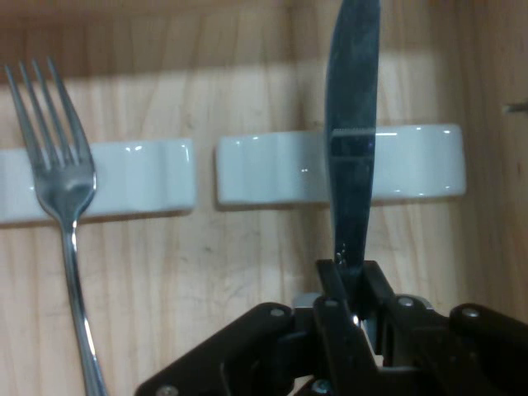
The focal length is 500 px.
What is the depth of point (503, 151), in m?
0.216
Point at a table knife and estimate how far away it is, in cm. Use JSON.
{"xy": [352, 124], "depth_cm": 16.8}
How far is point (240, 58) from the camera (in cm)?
22.9
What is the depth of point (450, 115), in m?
0.228
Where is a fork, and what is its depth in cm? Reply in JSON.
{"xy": [61, 190], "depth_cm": 21.8}
